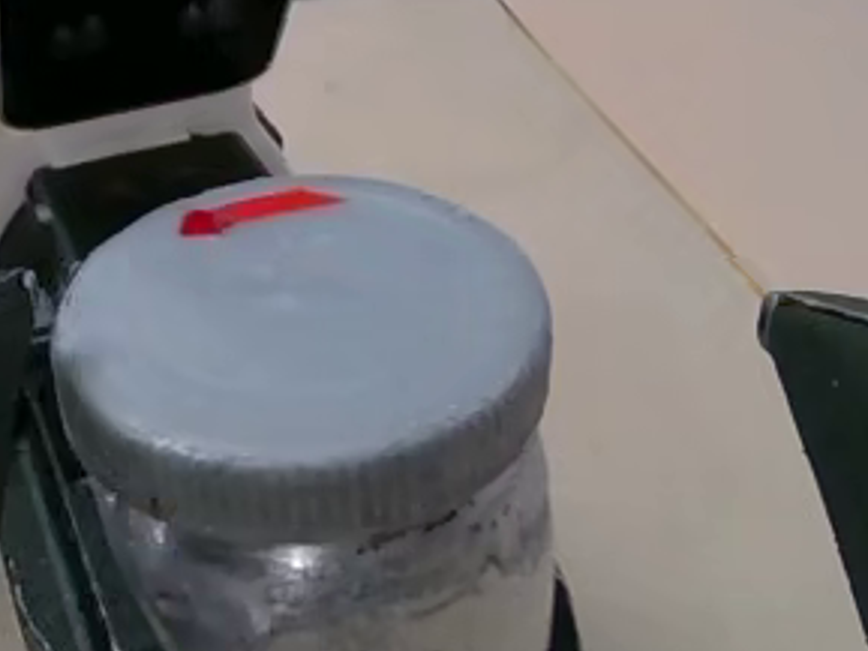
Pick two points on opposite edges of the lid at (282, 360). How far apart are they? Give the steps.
True span ≈ 4.3 cm
Endpoints: (56, 369), (551, 351)
Span in pixels = √((551 − 56)² + (369 − 351)²) = 495 px
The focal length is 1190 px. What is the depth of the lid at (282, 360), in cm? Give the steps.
Depth = focal length × true span / span in pixels = 1190 × 4.3 / 495 = 10.3 cm
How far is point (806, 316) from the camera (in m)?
0.095
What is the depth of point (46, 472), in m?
0.147
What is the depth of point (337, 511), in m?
0.093
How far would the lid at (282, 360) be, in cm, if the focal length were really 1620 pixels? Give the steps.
Depth = focal length × true span / span in pixels = 1620 × 4.3 / 495 = 14.1 cm
